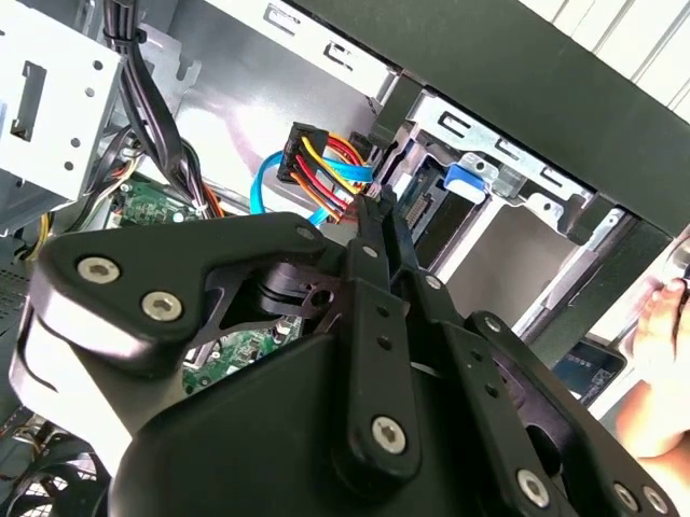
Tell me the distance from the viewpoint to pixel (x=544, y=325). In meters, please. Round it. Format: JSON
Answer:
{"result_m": 0.19}
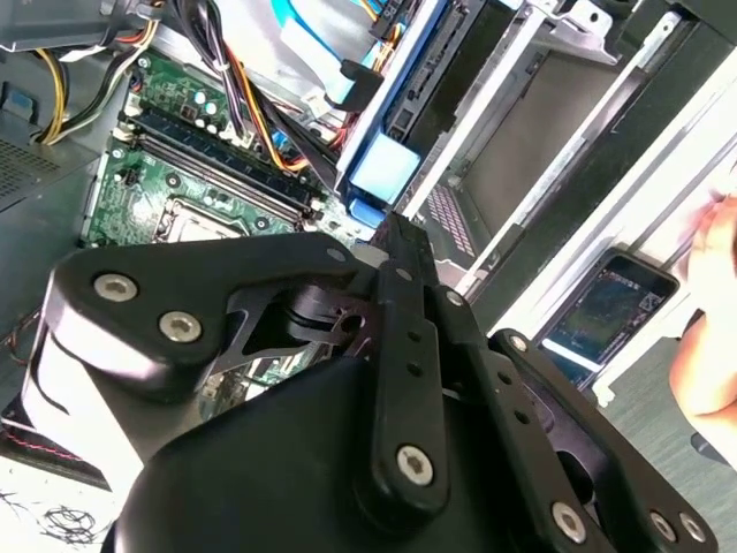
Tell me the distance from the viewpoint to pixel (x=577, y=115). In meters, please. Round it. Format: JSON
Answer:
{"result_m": 0.23}
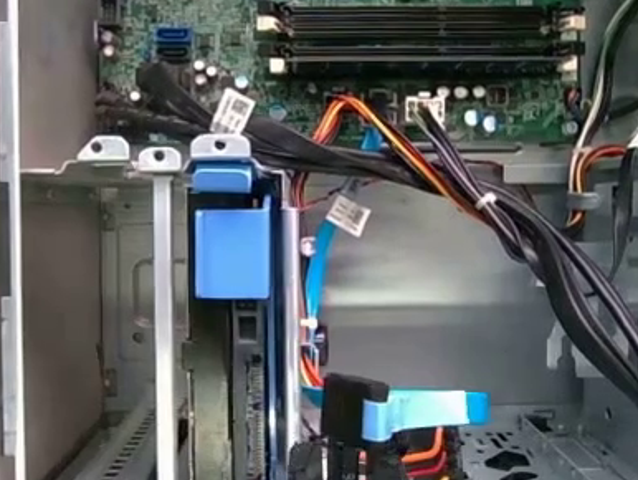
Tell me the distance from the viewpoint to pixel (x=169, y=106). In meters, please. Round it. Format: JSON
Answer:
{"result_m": 0.28}
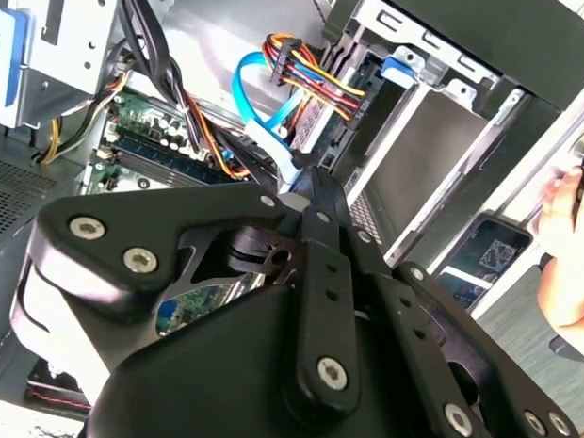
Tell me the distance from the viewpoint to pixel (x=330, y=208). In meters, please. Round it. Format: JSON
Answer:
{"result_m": 0.13}
